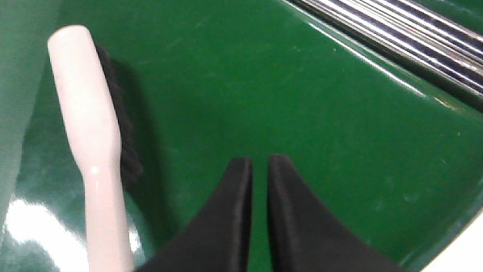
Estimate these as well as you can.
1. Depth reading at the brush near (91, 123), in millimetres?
Roughly 296 mm
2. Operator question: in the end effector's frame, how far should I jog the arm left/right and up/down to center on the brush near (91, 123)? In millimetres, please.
Left 121 mm, then down 62 mm
